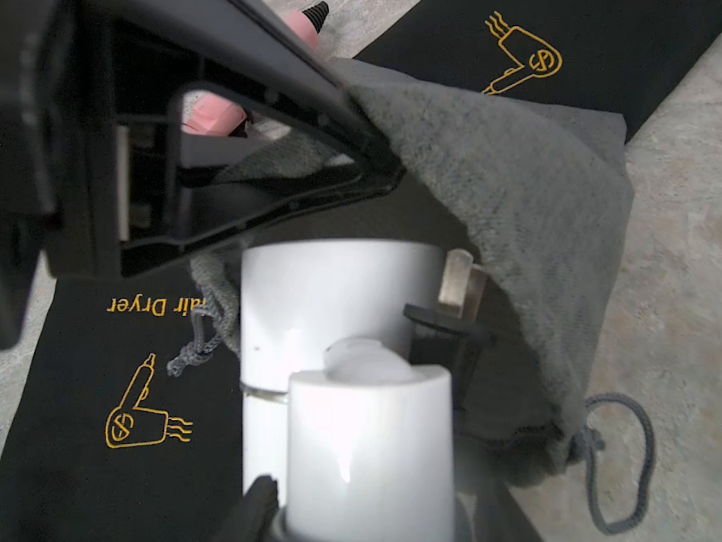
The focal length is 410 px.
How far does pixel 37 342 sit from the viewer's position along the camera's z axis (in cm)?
35.8

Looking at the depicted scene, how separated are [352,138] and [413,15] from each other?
0.984 feet

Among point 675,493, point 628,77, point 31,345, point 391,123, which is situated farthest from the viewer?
point 31,345

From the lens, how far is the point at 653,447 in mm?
218

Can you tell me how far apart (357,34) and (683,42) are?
0.849 feet

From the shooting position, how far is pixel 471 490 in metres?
0.08

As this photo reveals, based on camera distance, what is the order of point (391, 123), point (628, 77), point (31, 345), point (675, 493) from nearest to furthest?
1. point (391, 123)
2. point (675, 493)
3. point (628, 77)
4. point (31, 345)

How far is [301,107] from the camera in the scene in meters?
0.10

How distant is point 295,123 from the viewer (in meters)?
0.10

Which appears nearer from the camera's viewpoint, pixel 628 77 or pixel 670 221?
pixel 670 221

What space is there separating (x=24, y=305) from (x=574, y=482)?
0.25 m

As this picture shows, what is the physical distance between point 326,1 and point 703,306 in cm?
39.9

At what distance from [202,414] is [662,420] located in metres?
0.29

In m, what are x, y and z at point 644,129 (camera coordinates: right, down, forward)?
(0.200, -0.092, 0.276)

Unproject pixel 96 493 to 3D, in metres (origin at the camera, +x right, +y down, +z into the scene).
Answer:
(-0.180, 0.142, 0.297)

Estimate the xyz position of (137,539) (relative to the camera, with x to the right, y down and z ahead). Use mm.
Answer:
(-142, 161, 277)

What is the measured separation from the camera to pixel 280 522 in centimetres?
7.6

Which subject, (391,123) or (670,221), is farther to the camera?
(670,221)

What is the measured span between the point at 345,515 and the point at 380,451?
0.43 inches

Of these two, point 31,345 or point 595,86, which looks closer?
point 595,86

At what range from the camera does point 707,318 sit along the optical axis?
9.05 inches

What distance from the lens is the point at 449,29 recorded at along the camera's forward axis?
0.34 metres

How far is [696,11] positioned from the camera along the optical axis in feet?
0.89
